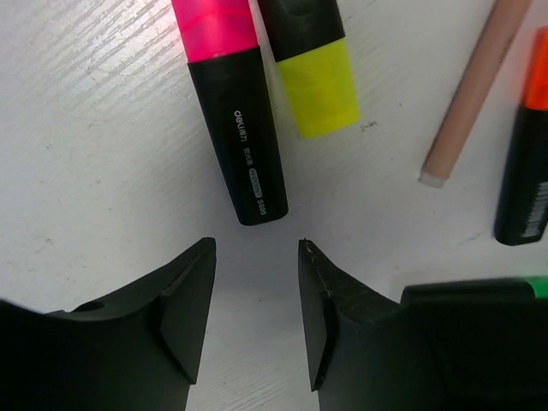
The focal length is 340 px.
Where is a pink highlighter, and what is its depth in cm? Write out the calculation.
Position in the image: (235, 128)
Opposite edges: (204, 115), (269, 98)
Apparent size = √((269 − 204)² + (115 − 98)²) = 67 px
Real size ≈ 2.7 cm
Depth = focal length × real size ÷ apparent size = 340 × 2.7 ÷ 67 = 13.7 cm
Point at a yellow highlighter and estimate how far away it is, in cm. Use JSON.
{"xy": [312, 60], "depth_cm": 12.3}
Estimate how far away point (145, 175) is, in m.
0.150
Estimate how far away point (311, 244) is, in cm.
13.4
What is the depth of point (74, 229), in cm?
15.8
